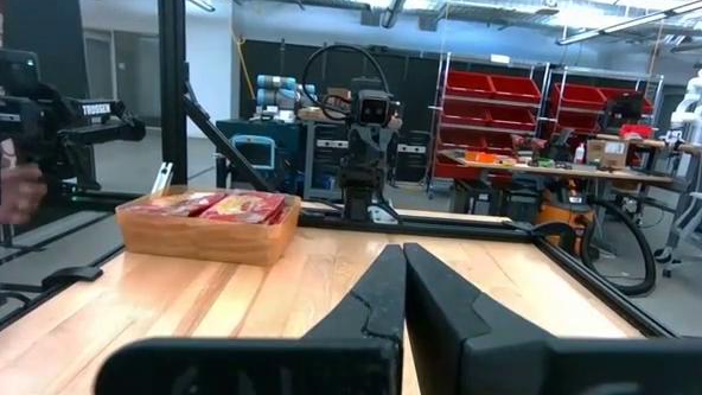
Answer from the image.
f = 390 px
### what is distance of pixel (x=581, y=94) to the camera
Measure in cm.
approximately 375.7cm

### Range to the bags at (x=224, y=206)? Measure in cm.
approximately 63.1cm

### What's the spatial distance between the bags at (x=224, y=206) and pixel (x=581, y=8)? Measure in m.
approximately 5.400m

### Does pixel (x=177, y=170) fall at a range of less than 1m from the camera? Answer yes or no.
yes

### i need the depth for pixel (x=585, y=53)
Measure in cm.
approximately 456.2cm

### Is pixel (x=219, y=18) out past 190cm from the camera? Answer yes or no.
yes

